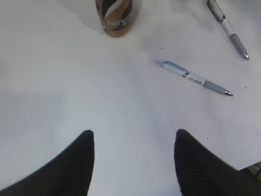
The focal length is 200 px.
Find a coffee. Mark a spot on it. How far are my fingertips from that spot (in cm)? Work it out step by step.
Where the fingertips would meet: pixel (134, 144), depth: about 12.0 cm
Coffee: pixel (115, 16), depth: about 29.8 cm
Forward = object depth - fingertip depth = 29.8 - 12.0 = 17.8 cm
Right of the fingertips: about -2.6 cm
Down from the fingertips: about -14.3 cm
Straight-line distance = sqrt(forward^2 + right^2 + down^2) = sqrt(17.8^2 + (-2.6)^2 + (-14.3)^2) = 23.0 cm
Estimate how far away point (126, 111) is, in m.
0.361
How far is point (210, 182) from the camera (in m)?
0.071
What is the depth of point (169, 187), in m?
0.346
